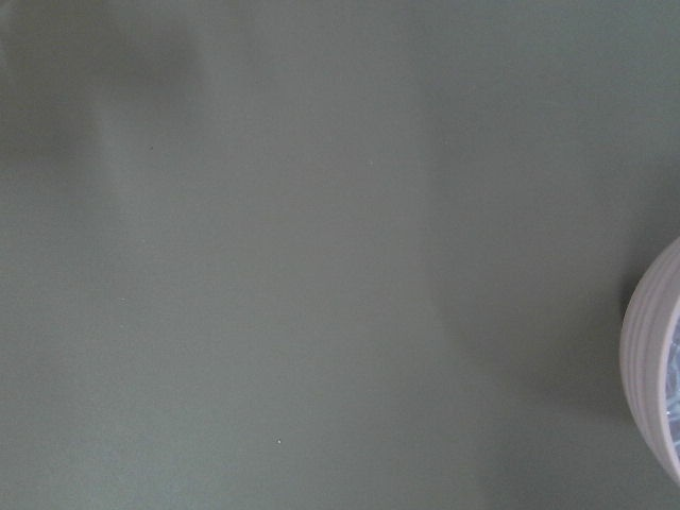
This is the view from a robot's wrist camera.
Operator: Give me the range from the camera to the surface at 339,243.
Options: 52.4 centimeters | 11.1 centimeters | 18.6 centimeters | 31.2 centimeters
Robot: 31.2 centimeters
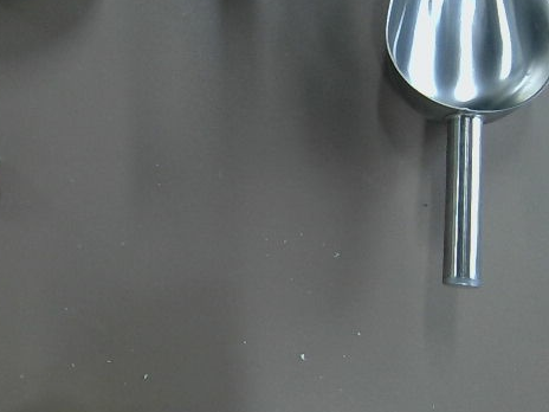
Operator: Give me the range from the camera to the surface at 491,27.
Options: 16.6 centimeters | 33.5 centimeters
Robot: 33.5 centimeters
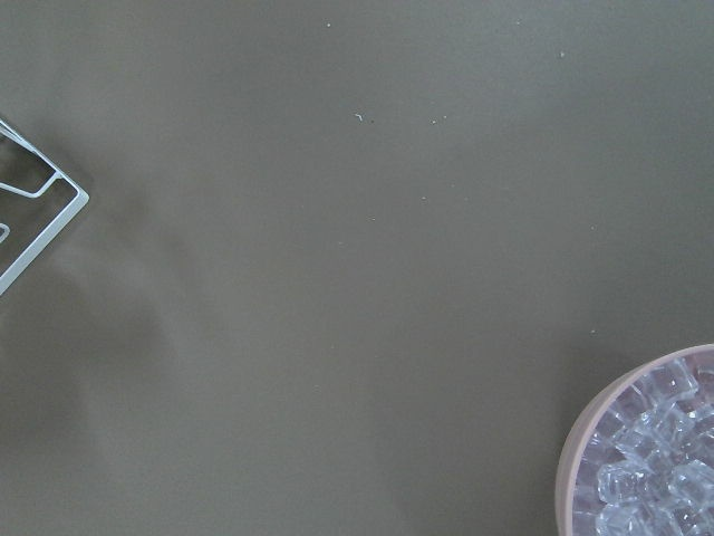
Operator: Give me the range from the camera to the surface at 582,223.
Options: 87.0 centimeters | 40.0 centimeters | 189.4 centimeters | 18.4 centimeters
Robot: 40.0 centimeters
